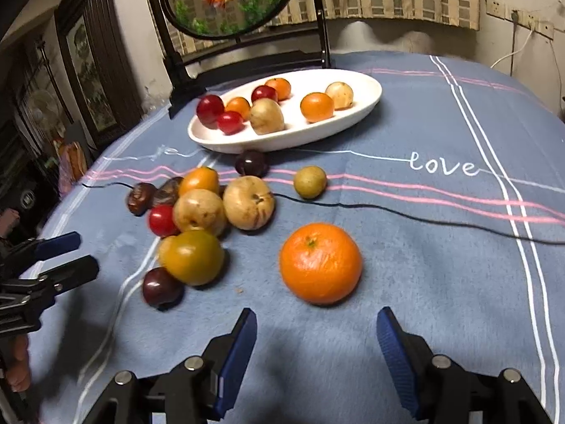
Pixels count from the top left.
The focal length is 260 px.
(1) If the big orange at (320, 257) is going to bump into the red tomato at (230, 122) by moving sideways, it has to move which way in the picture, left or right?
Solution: Left
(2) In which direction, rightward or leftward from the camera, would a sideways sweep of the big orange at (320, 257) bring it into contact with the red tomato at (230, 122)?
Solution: Leftward
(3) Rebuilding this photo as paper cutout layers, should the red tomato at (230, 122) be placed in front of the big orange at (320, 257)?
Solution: No
